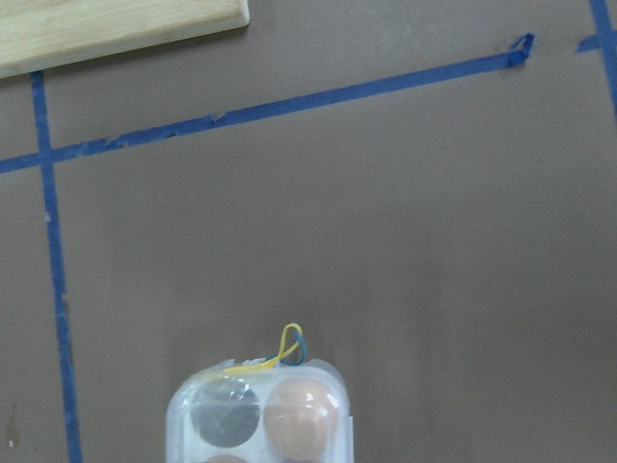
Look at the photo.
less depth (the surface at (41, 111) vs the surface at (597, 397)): the surface at (597, 397)
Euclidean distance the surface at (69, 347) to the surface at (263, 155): 195mm
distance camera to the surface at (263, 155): 312mm
